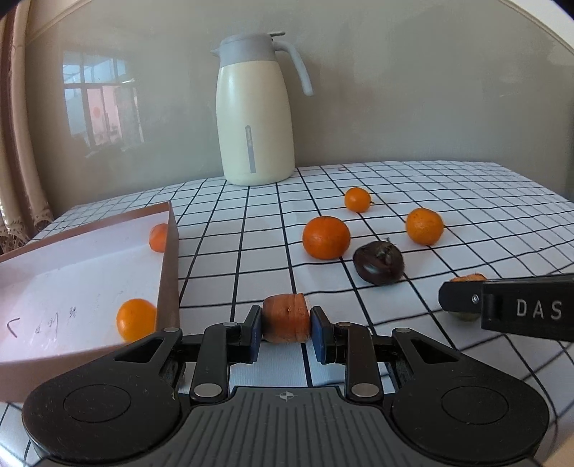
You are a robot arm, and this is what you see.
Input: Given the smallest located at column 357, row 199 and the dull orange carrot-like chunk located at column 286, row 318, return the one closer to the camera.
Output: The dull orange carrot-like chunk.
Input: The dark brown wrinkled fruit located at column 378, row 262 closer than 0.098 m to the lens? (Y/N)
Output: N.
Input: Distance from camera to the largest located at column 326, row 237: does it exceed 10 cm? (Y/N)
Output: Y.
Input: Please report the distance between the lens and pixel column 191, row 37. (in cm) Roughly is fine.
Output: About 40 cm.
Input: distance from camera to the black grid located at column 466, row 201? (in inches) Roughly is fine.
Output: About 13 in.
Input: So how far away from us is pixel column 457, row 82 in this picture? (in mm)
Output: About 464 mm.
